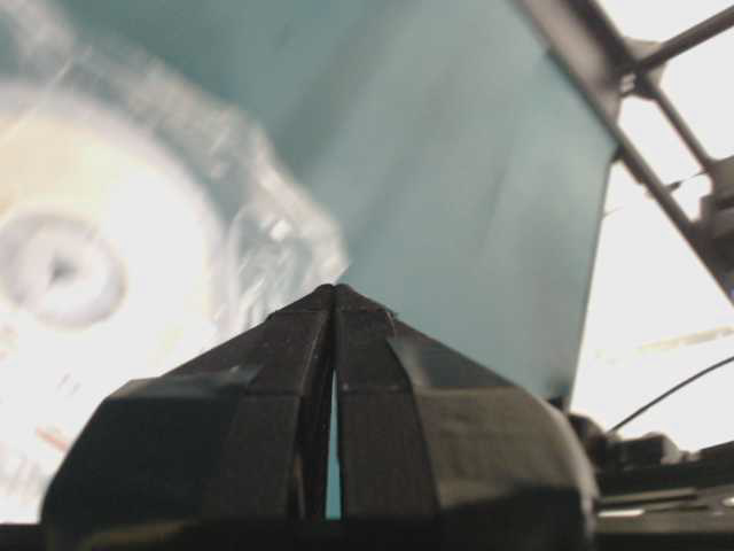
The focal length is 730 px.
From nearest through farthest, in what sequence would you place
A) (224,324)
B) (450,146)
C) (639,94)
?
(224,324) < (450,146) < (639,94)

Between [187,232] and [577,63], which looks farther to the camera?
[577,63]

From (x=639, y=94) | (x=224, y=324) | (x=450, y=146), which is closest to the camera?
(x=224, y=324)

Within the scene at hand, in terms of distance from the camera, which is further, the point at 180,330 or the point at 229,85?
the point at 229,85

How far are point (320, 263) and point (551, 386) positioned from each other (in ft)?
0.763

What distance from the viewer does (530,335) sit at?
1.828 feet

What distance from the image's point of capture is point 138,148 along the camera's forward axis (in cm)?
36.2

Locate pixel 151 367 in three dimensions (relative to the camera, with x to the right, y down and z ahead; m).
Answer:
(-0.090, 0.043, 0.324)

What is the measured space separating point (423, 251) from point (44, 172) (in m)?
0.258

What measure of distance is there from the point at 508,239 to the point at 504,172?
2.47 inches

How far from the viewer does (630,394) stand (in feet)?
2.110

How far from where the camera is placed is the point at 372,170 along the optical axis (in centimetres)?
48.7

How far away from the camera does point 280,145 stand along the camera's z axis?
17.07 inches

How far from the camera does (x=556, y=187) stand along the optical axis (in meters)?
0.662

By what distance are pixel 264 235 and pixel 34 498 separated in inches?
7.05

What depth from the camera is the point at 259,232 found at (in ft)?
1.311

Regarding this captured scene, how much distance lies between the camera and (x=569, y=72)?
0.761m

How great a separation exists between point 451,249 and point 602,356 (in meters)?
0.200

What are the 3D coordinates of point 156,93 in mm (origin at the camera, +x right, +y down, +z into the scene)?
(-104, -93, 383)

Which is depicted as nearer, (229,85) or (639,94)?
(229,85)

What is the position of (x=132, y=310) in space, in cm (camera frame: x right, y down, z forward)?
(-9.9, 1.8, 32.6)

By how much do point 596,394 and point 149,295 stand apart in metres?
0.406

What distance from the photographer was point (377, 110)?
1.678ft
